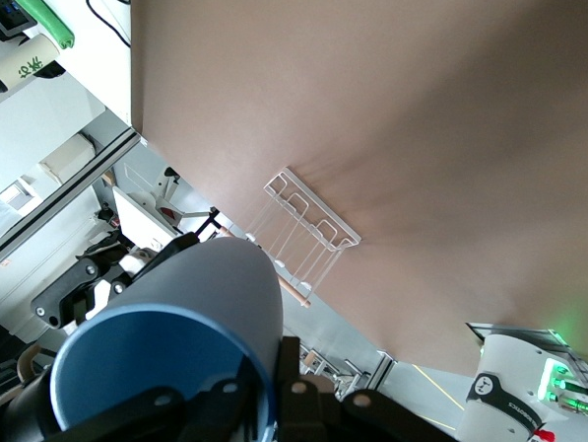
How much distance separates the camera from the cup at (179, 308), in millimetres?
The camera is 118 mm from the cup at (179, 308).

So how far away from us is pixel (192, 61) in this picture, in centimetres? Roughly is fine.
I'd say 72 cm.

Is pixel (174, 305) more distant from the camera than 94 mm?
Yes

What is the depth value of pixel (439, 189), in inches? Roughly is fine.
I'd say 22 in.

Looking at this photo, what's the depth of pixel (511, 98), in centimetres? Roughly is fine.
Depth: 40 cm.

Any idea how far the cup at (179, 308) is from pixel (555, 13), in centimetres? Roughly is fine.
Just about 39 cm.

